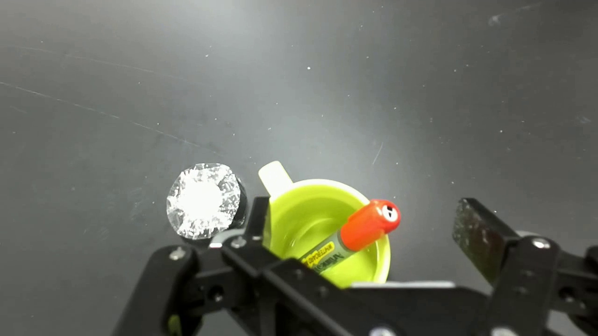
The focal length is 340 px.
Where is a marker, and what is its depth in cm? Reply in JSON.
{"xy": [352, 234], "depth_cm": 19.4}
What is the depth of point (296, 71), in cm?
36.4
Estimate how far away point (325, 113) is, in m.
0.341
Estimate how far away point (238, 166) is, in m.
0.336
